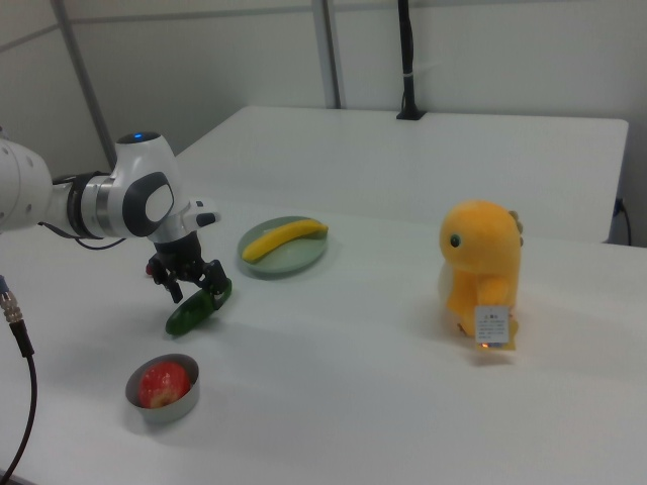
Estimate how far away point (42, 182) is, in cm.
71.4
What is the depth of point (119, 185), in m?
0.903
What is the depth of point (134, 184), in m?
0.908
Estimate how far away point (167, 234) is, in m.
1.023
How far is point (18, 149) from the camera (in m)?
0.700
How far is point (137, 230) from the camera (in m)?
0.918
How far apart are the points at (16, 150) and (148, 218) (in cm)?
24.8
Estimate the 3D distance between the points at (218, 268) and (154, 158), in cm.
23.5
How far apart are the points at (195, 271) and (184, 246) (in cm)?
5.9
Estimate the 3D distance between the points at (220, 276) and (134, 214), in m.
0.236
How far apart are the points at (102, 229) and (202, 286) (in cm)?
23.3
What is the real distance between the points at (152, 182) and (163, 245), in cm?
15.4
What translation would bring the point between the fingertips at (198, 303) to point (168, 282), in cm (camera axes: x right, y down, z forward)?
-5.2, -4.1, -2.0
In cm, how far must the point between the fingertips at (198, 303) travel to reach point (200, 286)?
7.3
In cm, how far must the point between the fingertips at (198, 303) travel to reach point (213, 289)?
7.4
